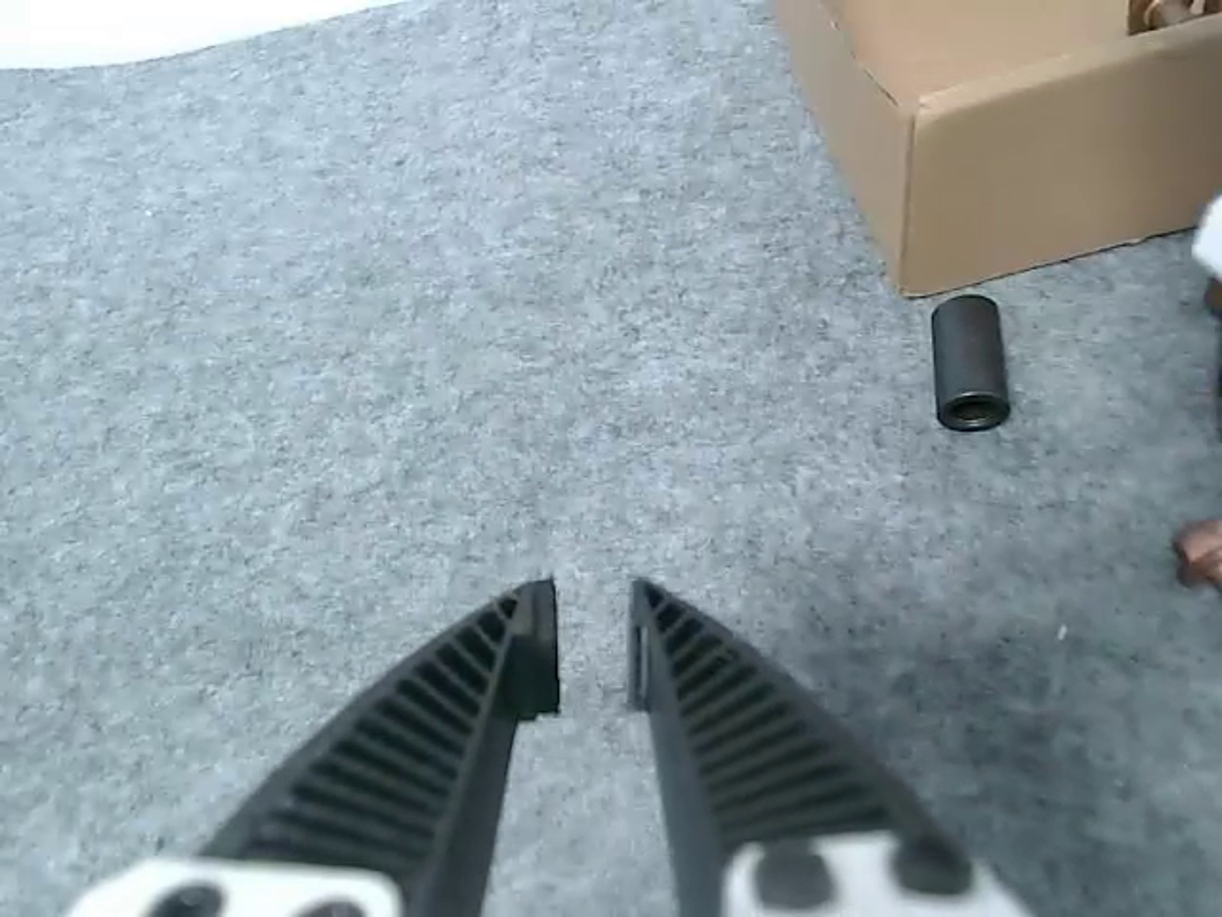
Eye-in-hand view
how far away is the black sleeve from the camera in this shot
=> Around 22.9 cm
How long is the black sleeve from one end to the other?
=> Around 3.8 cm
